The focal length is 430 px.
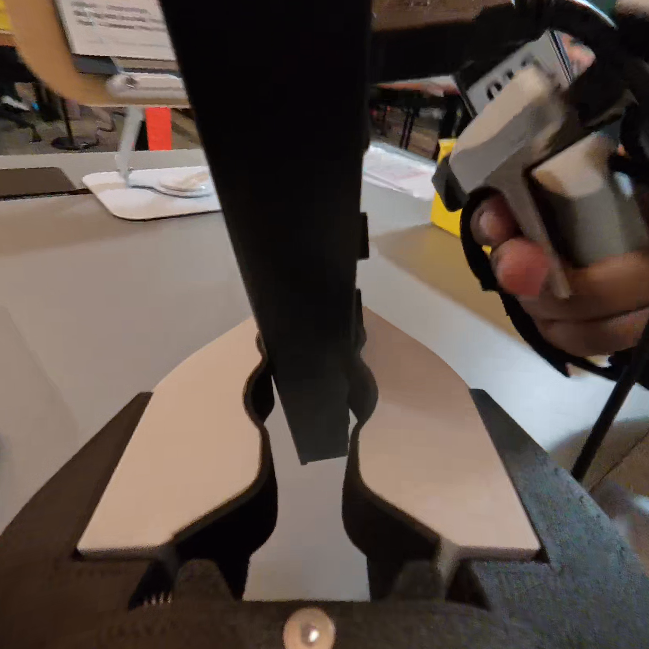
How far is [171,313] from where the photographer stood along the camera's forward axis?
0.353 meters

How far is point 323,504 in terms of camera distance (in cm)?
22.8

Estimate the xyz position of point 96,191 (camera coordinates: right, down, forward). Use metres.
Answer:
(-0.286, -0.163, 0.535)

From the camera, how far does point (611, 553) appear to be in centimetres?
6.2

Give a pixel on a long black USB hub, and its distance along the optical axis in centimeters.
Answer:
(265,56), 4.9 centimeters

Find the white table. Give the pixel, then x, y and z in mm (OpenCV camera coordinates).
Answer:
(28,276), at (-258, -40, 366)

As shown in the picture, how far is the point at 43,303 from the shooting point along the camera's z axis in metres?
0.338

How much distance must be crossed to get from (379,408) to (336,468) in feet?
0.569

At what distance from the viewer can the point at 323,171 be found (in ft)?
0.199

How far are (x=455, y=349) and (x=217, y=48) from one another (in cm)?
34.9

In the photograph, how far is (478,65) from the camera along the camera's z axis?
21.0 cm

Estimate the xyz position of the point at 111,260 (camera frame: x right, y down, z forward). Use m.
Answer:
(-0.207, -0.060, 0.409)

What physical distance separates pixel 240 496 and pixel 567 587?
0.161 feet

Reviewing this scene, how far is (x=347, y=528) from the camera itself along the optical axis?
76 millimetres

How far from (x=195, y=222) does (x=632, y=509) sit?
0.514 metres

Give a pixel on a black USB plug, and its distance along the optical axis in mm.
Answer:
(441, 6), 82 mm

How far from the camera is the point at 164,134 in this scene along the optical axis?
9.793 feet
